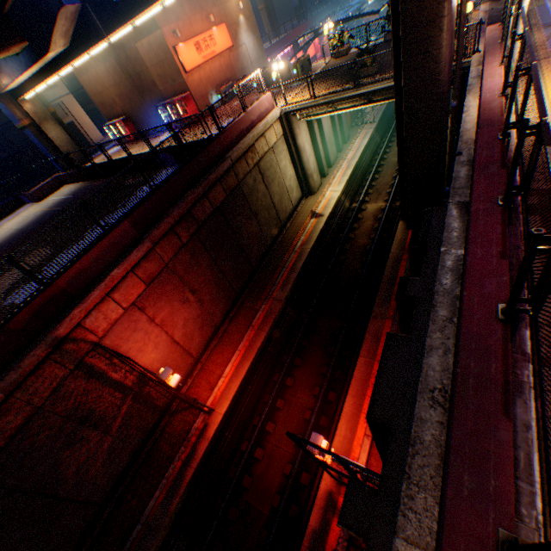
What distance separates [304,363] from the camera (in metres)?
13.0

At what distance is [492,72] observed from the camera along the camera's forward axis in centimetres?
805

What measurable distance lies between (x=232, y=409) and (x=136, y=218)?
28.6 feet

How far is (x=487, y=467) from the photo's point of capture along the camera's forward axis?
2.51 metres

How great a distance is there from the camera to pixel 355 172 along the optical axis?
22016 millimetres

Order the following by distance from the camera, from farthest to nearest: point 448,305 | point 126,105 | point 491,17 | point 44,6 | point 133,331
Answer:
point 126,105
point 491,17
point 44,6
point 133,331
point 448,305

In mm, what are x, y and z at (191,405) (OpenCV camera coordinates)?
(-3704, 5717, 12156)

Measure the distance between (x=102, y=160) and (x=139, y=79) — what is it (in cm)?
833

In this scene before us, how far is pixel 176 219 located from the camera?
11391mm

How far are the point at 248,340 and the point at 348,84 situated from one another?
14.8 meters

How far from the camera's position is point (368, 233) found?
690 inches

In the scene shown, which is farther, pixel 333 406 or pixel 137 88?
pixel 137 88

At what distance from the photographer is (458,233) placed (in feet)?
17.9

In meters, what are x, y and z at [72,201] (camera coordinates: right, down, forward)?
(-13.95, -5.12, 18.95)

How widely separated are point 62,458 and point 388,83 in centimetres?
2033

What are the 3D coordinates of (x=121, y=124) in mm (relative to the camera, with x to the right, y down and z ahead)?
(-14686, -14439, 26328)

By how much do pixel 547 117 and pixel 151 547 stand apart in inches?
687

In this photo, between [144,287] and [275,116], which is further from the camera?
[275,116]

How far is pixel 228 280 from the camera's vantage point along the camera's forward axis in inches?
579

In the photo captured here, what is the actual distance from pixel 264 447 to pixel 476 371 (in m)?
10.3

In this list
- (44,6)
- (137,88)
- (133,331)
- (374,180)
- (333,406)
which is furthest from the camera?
(137,88)

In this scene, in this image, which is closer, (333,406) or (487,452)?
(487,452)

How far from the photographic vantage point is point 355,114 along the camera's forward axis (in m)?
27.5
